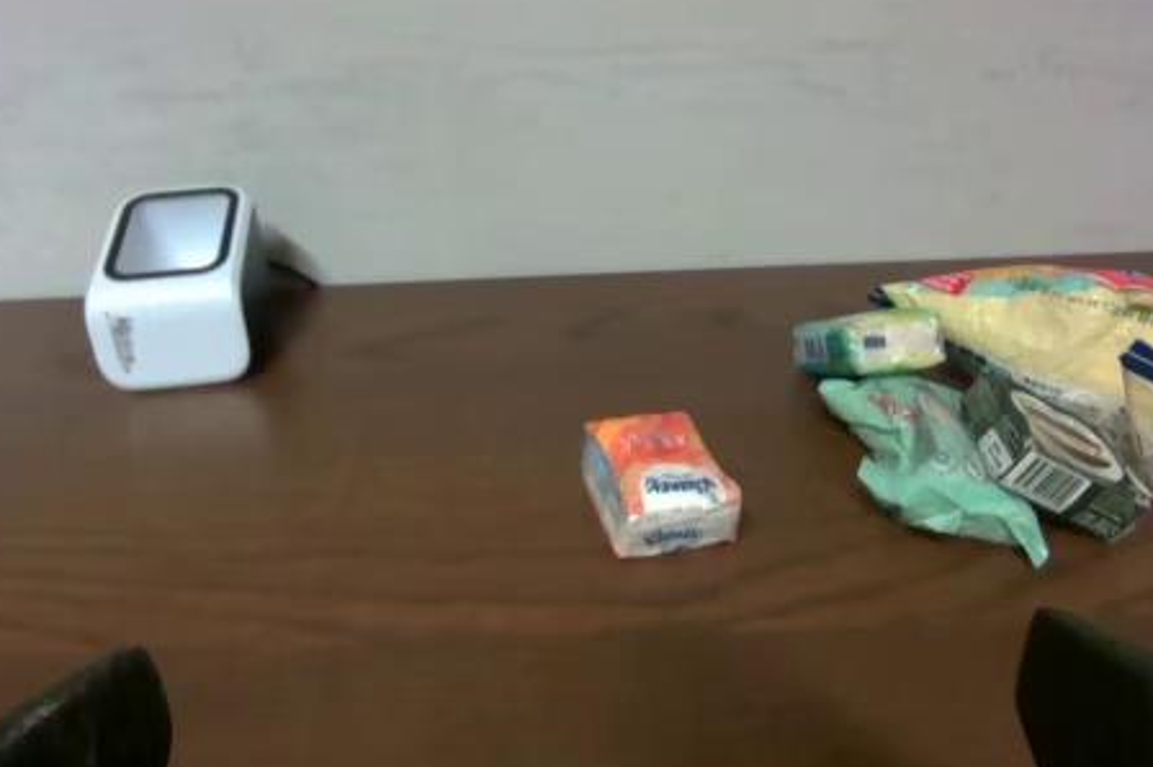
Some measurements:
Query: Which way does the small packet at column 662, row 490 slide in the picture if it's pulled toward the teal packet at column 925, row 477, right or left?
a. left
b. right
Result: b. right
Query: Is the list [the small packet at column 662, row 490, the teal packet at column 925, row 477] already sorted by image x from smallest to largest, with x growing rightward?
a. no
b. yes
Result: b. yes
